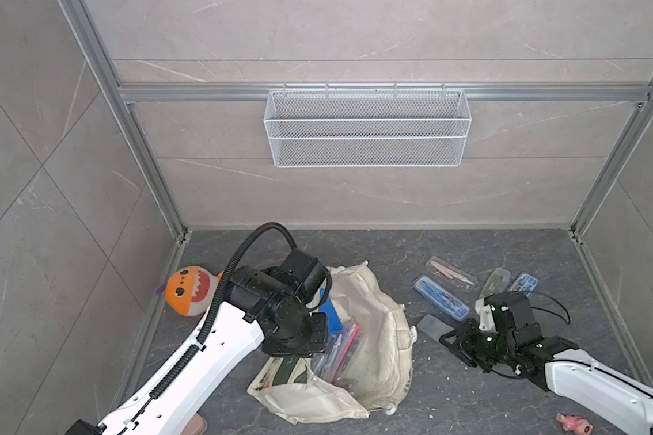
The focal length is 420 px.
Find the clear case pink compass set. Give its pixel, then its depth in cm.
(456, 274), 111.6 cm
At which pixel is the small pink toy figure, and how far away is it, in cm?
(576, 425), 84.2 cm
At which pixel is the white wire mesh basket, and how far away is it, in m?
(302, 133), 1.024 m
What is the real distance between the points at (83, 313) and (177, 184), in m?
0.447
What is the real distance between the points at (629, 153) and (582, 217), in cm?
22.7
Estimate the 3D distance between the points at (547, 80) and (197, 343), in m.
0.903
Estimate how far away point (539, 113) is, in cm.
99.3
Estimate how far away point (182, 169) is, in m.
1.110
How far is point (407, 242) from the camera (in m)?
1.206
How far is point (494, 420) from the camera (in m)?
0.879
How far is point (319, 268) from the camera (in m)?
0.604
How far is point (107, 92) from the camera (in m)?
0.915
